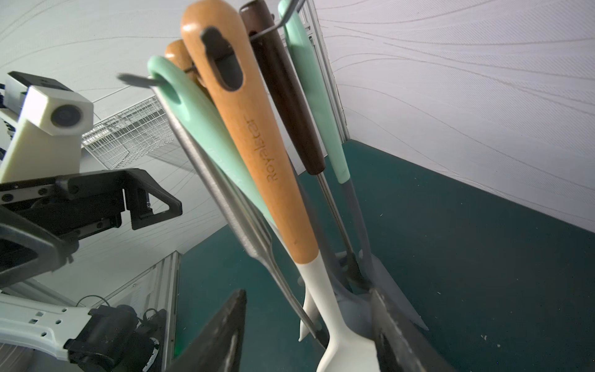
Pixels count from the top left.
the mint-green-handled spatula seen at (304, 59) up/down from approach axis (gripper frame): up by 4 in
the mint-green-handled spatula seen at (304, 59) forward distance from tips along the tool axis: 3 in
